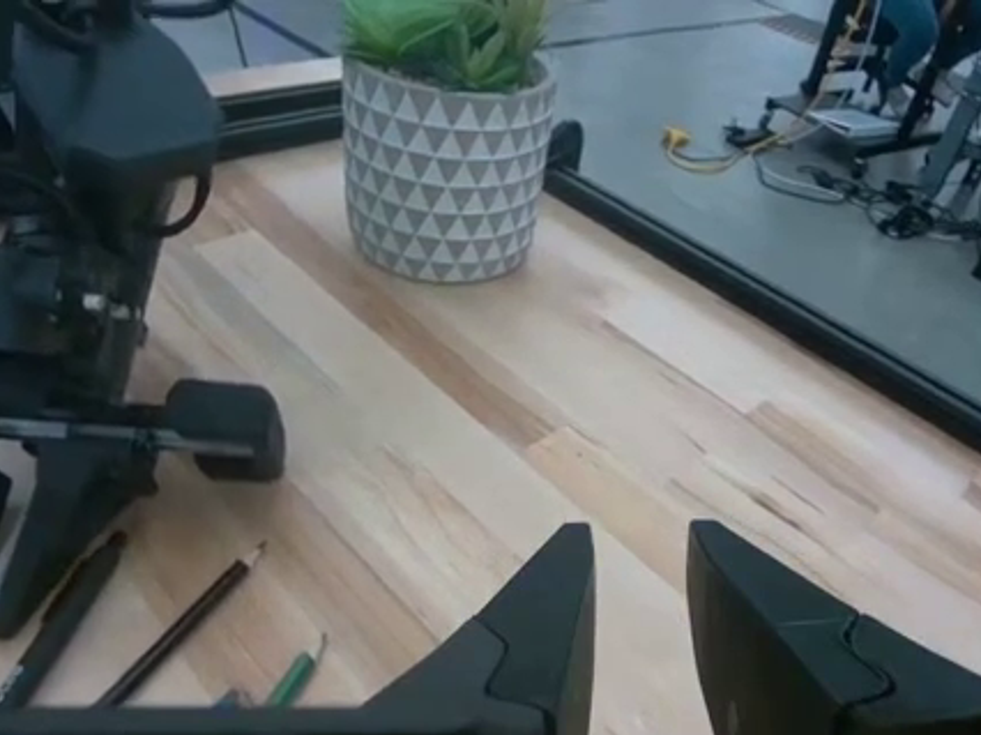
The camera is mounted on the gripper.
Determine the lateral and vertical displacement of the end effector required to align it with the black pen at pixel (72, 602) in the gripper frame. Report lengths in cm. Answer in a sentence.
The alignment correction needed for the black pen at pixel (72, 602) in the end effector's frame is 20.2 centimetres to the left and 11.1 centimetres down.
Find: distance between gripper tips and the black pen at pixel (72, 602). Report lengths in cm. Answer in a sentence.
Distance is 27.3 centimetres.
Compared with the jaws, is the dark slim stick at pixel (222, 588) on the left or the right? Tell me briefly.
Easy: left.
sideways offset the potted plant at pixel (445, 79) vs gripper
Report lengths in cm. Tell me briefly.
Probably 8.3 centimetres to the left.
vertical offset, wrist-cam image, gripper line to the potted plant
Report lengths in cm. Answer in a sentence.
Shift 8.7 centimetres up to line up.
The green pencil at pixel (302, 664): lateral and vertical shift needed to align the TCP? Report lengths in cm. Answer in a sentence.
Move the gripper 11.2 centimetres to the left and 13.2 centimetres down.
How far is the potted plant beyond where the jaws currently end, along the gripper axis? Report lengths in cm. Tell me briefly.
37.8 centimetres in the pointing direction.
